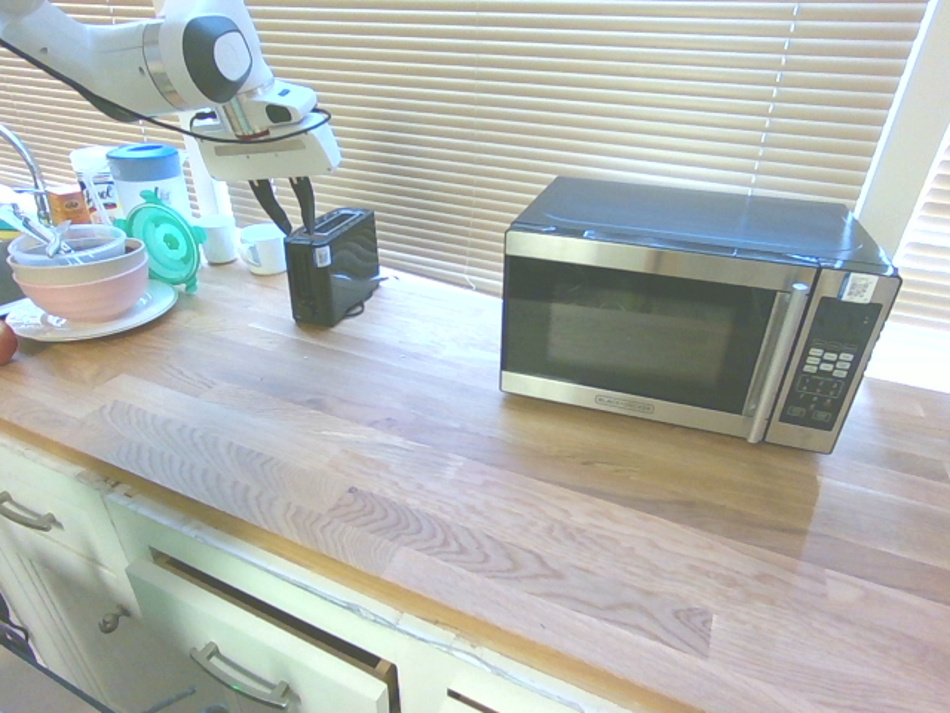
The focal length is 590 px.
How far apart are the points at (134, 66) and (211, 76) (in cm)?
7.8
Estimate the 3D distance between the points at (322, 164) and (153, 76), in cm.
21.9
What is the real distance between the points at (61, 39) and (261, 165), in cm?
26.2
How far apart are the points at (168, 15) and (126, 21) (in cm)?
5.4
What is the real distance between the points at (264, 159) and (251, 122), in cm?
6.5
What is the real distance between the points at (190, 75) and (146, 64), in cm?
4.8
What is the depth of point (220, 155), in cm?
81.3
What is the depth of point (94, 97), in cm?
64.7
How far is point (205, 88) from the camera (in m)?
0.632
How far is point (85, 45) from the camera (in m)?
0.614
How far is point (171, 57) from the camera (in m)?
0.609
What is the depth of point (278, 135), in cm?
77.8
